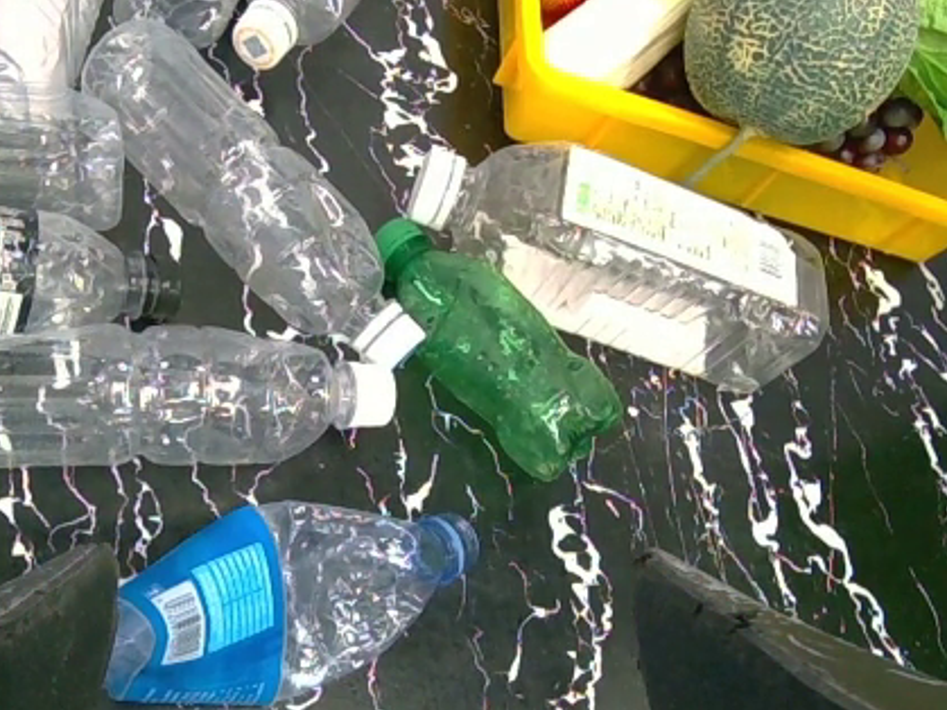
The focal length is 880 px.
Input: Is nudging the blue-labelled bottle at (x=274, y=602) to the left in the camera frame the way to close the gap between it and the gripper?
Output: no
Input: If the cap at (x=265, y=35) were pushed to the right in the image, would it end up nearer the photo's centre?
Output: yes
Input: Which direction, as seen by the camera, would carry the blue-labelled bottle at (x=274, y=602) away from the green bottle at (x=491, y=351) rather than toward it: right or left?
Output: left
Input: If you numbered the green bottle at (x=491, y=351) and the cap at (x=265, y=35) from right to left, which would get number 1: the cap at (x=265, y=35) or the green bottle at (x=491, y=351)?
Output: the green bottle
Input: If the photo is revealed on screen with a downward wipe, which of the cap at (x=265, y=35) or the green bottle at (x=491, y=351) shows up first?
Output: the cap
